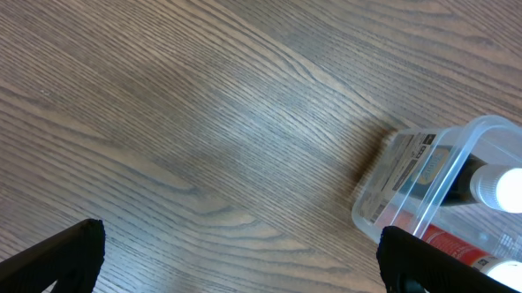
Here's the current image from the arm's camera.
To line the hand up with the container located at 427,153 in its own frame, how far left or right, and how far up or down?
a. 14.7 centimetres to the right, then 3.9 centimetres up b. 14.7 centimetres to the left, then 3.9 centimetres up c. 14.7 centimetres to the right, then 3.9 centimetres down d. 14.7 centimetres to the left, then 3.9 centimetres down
c
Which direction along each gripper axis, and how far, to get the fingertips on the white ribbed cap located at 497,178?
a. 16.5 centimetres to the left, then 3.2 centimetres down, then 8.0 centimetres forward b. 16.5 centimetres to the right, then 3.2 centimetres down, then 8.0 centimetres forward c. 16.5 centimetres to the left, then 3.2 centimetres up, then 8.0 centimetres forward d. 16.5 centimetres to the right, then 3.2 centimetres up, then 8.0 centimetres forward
b
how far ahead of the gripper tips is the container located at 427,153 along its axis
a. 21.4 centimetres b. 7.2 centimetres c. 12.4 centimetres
c
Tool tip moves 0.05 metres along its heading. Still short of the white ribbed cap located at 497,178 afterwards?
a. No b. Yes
b
